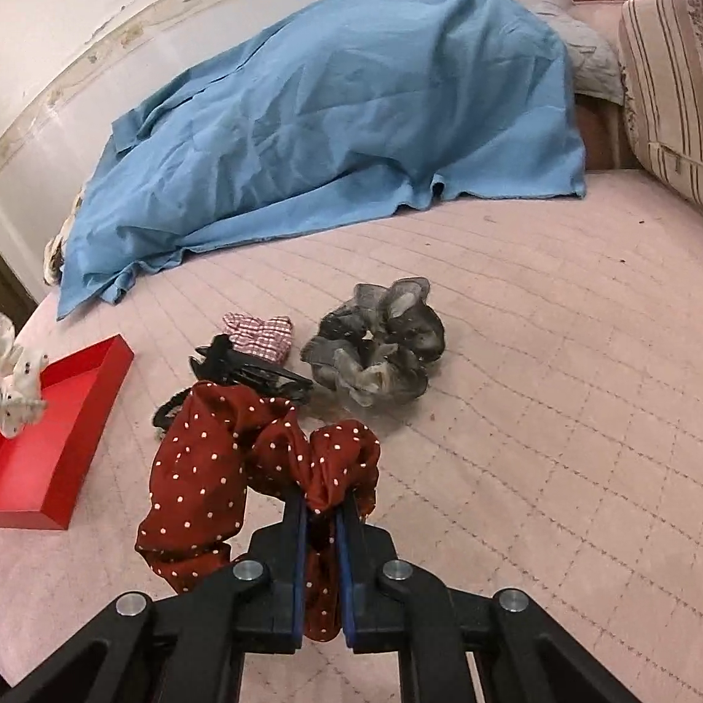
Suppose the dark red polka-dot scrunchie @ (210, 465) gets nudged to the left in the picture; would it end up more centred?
no
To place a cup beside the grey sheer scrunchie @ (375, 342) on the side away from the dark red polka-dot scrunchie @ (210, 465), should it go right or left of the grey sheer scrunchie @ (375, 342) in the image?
right
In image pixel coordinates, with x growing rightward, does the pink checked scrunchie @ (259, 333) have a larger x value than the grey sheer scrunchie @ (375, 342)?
no
